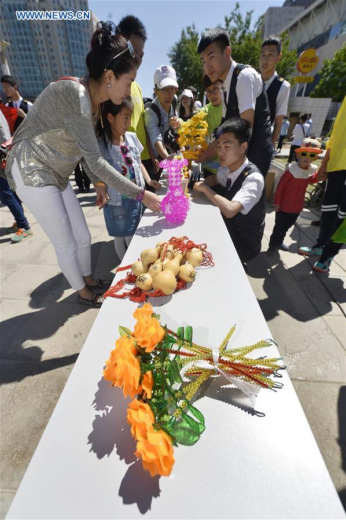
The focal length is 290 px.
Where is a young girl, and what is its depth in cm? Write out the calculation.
Position in the image: (129, 167)
Edge pixels: (118, 104), (122, 258)
Span in the image = sqrt((122 - 118)**2 + (258 - 104)**2) = 154 px
Real span ~ 94.0 cm
Depth = focal length * real span / span in the image = 290 * 94.0 / 154 = 177.0 cm
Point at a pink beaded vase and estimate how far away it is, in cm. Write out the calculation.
Position in the image: (175, 192)
Edge pixels: (173, 159), (176, 223)
Span in the image = sqrt((176 - 173)**2 + (223 - 159)**2) = 64 px
Real span ~ 34.3 cm
Depth = focal length * real span / span in the image = 290 * 34.3 / 64 = 155.4 cm
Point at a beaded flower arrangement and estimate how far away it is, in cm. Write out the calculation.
Position in the image: (175, 383)
Edge pixels: (128, 409), (268, 339)
Span in the image = sqrt((268 - 128)**2 + (409 - 339)**2) = 157 px
Real span ~ 39.8 cm
Depth = focal length * real span / span in the image = 290 * 39.8 / 157 = 73.5 cm
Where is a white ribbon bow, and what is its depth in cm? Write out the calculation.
Position in the image: (230, 378)
Edge pixels: (191, 361), (257, 393)
Span in the image = sqrt((257 - 191)**2 + (393 - 361)**2) = 73 px
Real span ~ 19.1 cm
Depth = focal length * real span / span in the image = 290 * 19.1 / 73 = 75.9 cm
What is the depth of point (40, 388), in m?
1.496
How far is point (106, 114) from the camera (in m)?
1.616
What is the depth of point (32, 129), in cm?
133.9
